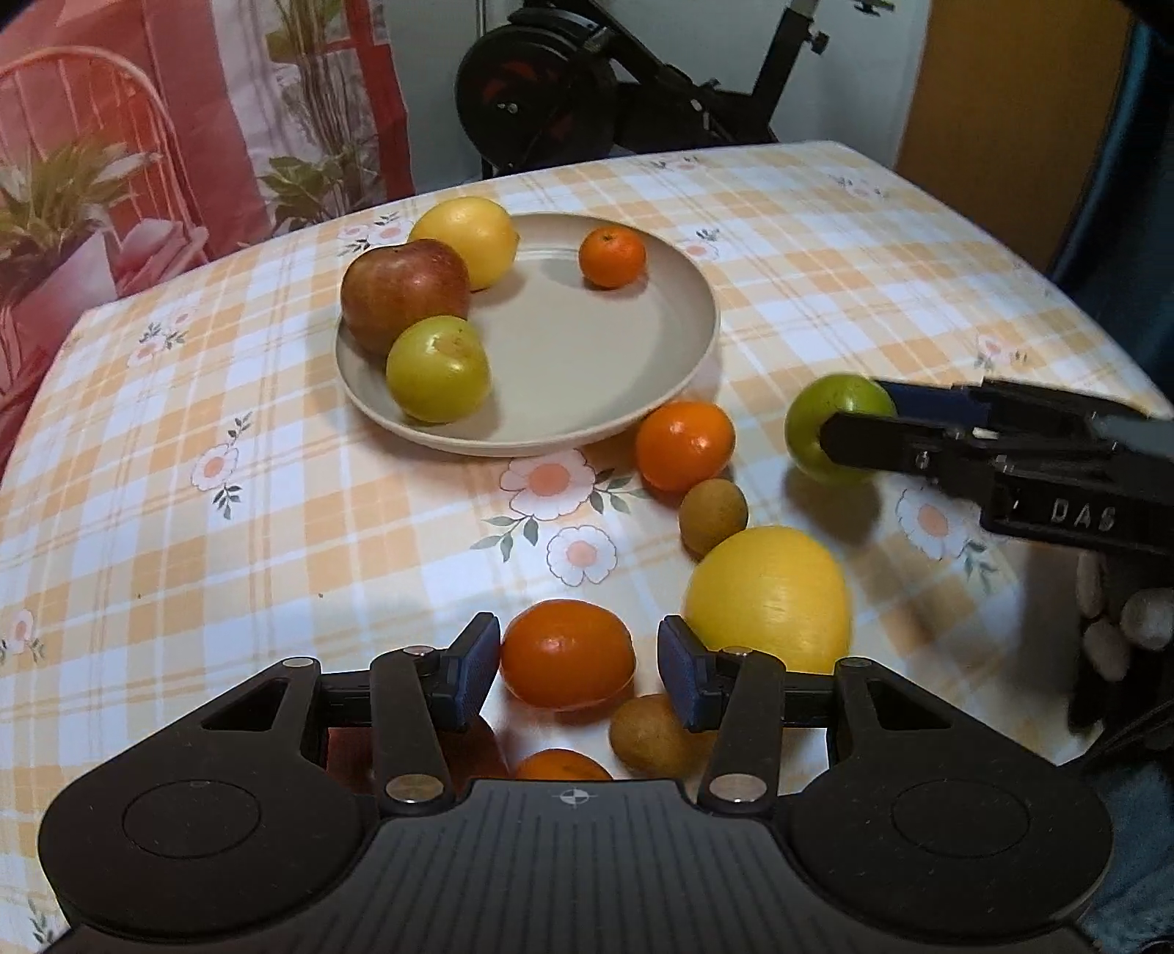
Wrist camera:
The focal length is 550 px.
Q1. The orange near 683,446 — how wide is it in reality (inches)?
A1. 1.7 inches

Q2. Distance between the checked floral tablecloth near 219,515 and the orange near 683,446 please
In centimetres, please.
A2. 21.7 centimetres

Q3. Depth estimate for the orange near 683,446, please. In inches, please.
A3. 8.2 inches

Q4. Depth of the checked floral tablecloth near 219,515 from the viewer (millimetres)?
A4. 228 millimetres

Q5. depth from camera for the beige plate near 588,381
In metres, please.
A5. 0.262 metres

